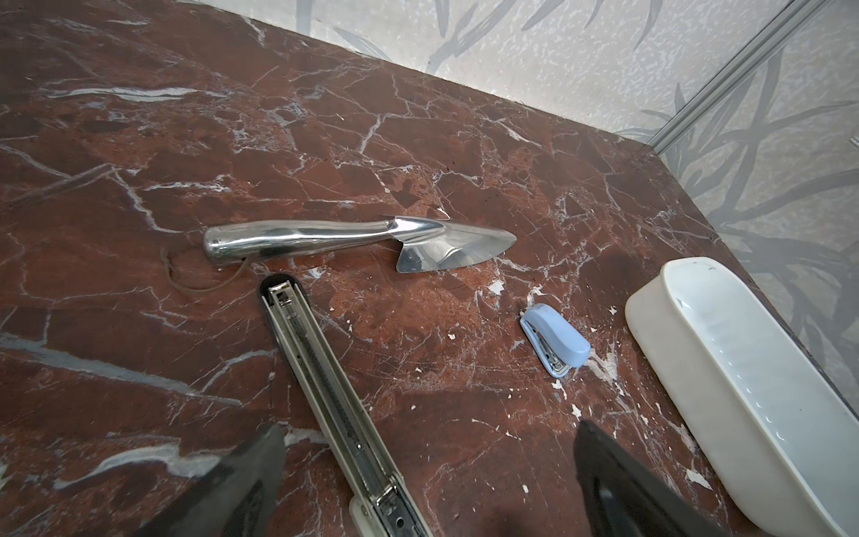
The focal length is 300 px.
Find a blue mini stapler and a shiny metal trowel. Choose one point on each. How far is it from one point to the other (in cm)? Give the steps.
Blue mini stapler: at (555, 338), depth ~ 26.2 cm
Shiny metal trowel: at (354, 238), depth ~ 24.5 cm
Difference in the image plane ~ 18.9 cm
Depth difference = 26.2 - 24.5 = 1.7 cm
Total distance = sqrt(difference in the image plane**2 + depth difference**2) = sqrt(18.9**2 + 1.7**2) = 19.0 cm
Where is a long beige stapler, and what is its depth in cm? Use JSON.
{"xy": [321, 372], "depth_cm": 18.6}
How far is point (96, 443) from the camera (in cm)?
15.5
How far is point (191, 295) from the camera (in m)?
0.205
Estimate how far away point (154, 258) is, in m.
0.208
